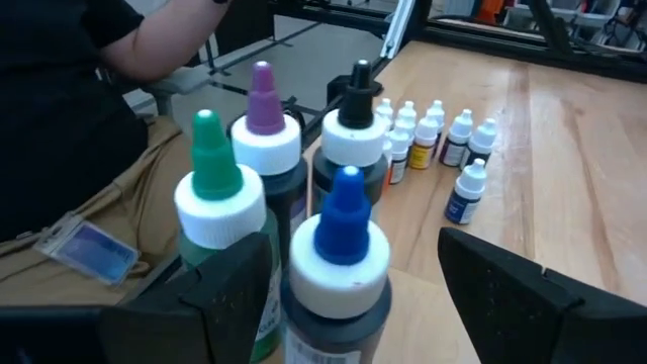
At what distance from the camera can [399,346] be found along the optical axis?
16.2cm

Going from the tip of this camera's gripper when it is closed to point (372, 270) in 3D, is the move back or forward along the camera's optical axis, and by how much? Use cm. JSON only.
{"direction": "back", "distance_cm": 2.6}

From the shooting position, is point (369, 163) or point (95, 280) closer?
point (369, 163)

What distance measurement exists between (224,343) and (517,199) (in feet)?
0.820

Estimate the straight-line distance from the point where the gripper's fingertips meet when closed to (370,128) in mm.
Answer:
49

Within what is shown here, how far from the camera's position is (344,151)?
0.135 m

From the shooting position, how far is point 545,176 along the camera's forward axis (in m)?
0.276

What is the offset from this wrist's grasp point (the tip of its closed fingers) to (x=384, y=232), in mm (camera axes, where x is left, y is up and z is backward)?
(-29, -14, -111)

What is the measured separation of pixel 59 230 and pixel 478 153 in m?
0.530

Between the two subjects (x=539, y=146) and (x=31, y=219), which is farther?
(x=31, y=219)

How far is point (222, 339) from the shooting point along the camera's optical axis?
6.8 cm

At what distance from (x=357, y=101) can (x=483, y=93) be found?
337 millimetres

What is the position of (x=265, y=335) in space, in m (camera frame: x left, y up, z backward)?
(0.026, -0.065, -0.140)

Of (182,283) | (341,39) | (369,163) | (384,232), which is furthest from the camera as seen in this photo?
(341,39)

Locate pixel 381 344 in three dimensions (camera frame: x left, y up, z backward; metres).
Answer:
(-0.028, -0.080, -0.163)

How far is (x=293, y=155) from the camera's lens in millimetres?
131

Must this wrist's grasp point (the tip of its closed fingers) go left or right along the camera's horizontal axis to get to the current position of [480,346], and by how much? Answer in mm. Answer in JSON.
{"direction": "right", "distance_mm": 30}

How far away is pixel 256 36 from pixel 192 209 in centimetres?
303.2

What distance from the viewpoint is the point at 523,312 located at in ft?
0.224

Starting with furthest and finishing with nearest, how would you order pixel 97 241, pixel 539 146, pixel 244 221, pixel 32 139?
1. pixel 97 241
2. pixel 32 139
3. pixel 539 146
4. pixel 244 221

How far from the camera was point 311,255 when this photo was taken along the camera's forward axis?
85mm

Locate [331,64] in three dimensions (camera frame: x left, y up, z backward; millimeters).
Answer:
(-49, 951, -2616)

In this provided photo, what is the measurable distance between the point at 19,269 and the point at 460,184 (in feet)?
1.705

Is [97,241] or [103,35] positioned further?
[103,35]

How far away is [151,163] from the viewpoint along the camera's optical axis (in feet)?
1.825

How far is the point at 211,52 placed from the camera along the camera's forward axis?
7.972ft

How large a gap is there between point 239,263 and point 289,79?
2417 mm
